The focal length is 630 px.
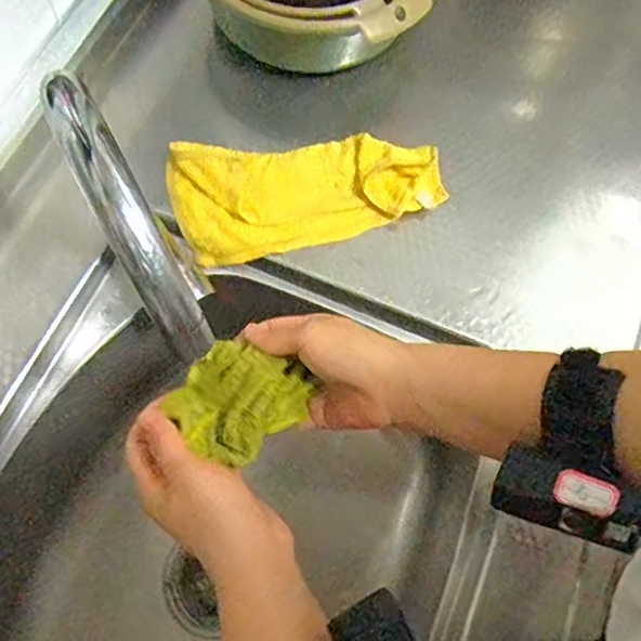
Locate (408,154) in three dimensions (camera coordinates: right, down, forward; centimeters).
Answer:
(8.2, -15.4, 58.5)

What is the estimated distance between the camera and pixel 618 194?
591mm

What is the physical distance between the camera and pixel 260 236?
567mm

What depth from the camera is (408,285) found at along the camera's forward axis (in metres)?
0.559

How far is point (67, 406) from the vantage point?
662 millimetres

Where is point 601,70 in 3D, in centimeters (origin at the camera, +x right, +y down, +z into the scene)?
(34.3, -30.4, 77.0)

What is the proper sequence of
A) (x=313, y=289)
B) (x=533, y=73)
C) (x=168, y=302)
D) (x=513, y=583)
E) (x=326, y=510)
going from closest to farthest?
(x=168, y=302) → (x=513, y=583) → (x=313, y=289) → (x=326, y=510) → (x=533, y=73)

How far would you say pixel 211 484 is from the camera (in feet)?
1.195

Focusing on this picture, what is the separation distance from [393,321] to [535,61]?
44.2 centimetres

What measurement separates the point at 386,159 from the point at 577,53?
362 mm

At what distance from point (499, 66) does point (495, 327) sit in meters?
0.418

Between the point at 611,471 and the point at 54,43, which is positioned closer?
the point at 611,471

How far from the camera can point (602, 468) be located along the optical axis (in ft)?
1.050

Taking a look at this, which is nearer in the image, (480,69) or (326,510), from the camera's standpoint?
(326,510)

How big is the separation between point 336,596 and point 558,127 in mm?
628

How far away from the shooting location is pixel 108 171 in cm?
27.7

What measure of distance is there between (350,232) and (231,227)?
0.108 metres

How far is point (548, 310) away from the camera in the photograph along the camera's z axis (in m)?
0.550

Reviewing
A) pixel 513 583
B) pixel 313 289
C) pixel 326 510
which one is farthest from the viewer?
pixel 326 510

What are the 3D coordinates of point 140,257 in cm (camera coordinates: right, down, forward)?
(-8.0, -2.8, 28.1)

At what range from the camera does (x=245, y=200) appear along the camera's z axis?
570 millimetres

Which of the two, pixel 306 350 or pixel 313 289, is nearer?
pixel 306 350

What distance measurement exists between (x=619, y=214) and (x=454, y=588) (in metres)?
0.361
